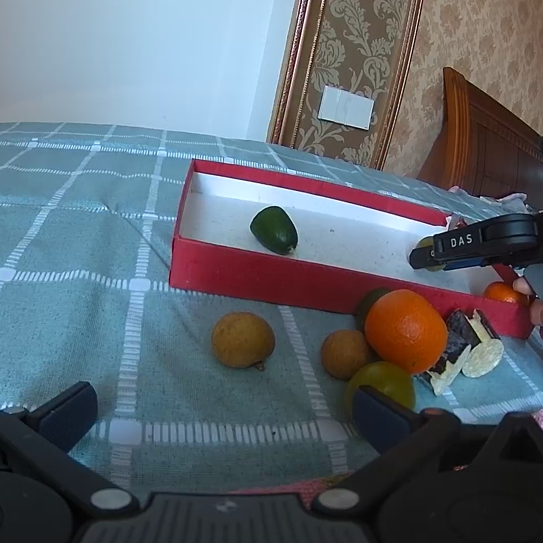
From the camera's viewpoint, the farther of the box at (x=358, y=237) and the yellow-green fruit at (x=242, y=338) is the box.
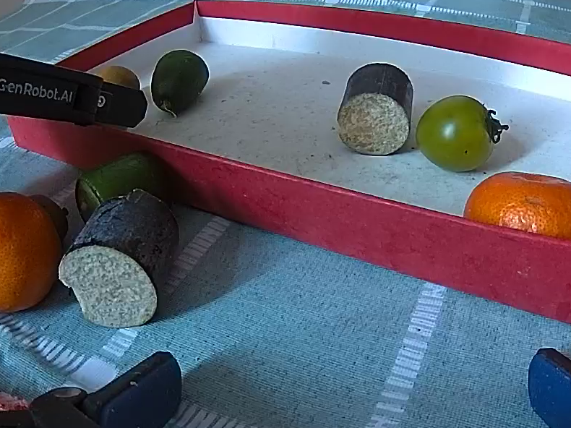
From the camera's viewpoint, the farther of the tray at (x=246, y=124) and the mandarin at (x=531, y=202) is the tray.
